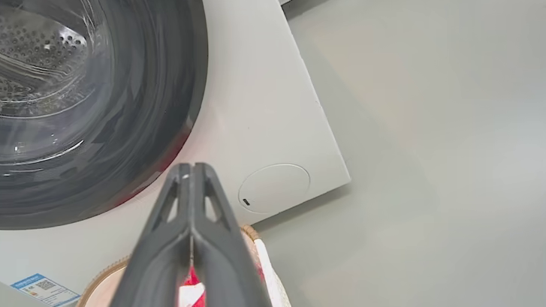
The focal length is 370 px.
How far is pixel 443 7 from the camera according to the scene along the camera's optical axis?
2.803ft

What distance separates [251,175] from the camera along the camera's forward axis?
1.729 feet

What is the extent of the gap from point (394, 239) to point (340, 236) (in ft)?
0.246

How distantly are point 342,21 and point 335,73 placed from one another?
0.675 ft

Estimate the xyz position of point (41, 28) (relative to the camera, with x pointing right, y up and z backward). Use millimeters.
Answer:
(-259, 144, -384)

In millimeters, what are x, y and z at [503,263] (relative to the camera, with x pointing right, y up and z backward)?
(271, -132, -480)

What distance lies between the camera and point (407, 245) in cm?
53.8

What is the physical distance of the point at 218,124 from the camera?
45.9 centimetres

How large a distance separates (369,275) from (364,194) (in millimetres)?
135

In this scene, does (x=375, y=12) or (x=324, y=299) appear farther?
(x=375, y=12)

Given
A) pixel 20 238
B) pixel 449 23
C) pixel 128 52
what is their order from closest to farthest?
pixel 128 52 → pixel 20 238 → pixel 449 23

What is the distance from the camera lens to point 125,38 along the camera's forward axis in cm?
36.8

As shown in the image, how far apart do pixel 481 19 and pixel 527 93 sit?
226 millimetres

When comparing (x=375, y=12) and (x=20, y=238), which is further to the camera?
(x=375, y=12)

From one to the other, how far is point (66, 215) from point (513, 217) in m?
0.573

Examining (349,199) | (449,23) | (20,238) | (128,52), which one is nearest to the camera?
(128,52)

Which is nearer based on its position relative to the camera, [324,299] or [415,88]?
[324,299]

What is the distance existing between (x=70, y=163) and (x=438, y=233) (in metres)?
0.490

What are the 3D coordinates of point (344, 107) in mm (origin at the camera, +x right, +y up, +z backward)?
(138, 90, -768)

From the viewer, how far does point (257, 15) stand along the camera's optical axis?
0.392 m

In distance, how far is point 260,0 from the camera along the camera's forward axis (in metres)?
0.383

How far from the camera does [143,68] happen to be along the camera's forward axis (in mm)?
384

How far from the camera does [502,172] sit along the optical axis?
1.835 ft
